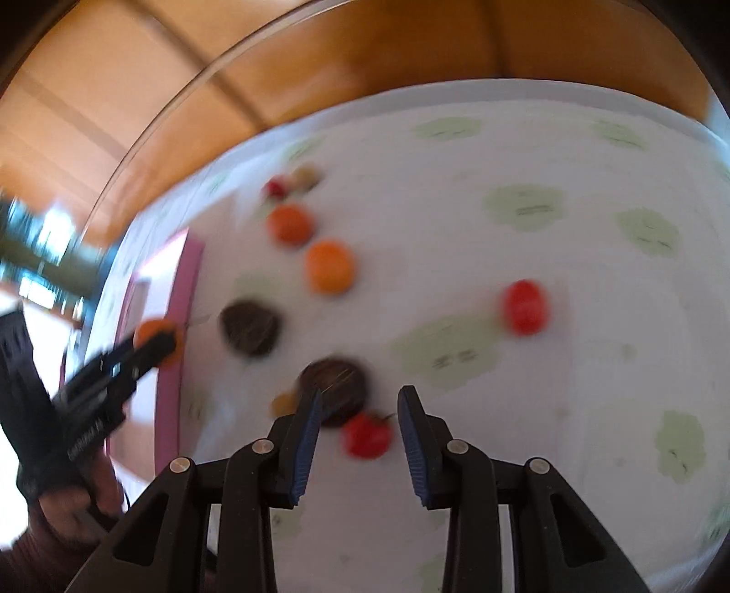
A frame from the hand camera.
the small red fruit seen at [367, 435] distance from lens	14.7 cm
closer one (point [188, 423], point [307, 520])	Point [307, 520]
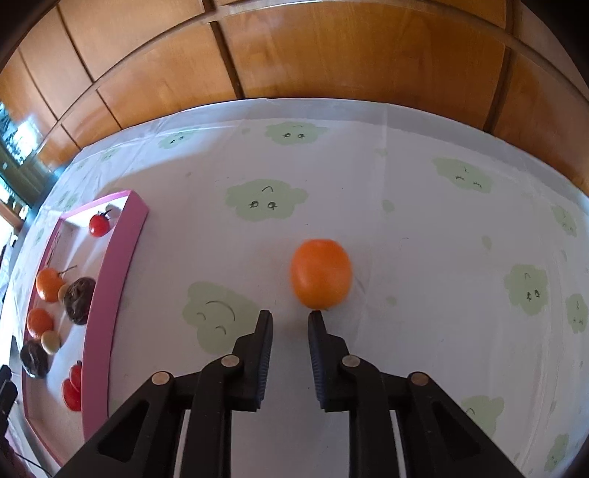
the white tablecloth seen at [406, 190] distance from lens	16.6 cm
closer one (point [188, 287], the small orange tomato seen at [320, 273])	The small orange tomato seen at [320, 273]
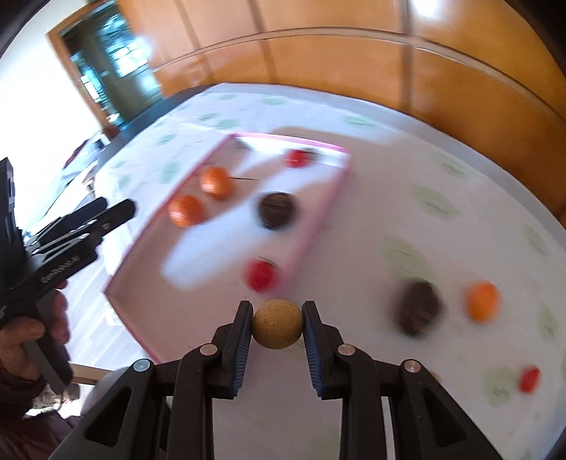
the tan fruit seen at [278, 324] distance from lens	10.1 cm
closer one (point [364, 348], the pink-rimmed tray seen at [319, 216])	Point [364, 348]
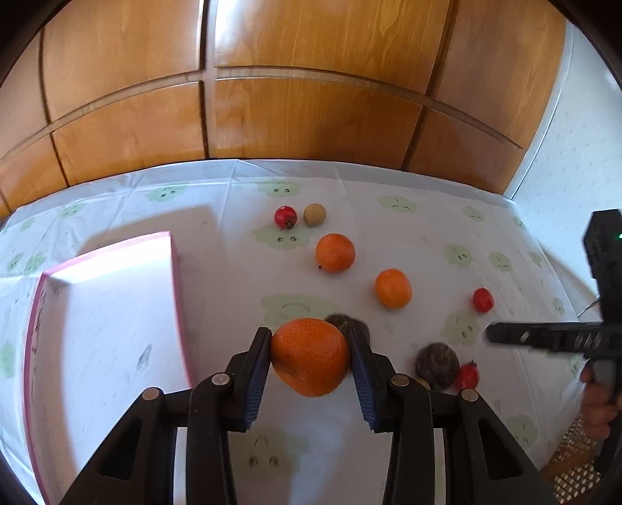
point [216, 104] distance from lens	29.7 cm
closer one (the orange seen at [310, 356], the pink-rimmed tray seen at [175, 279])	The orange
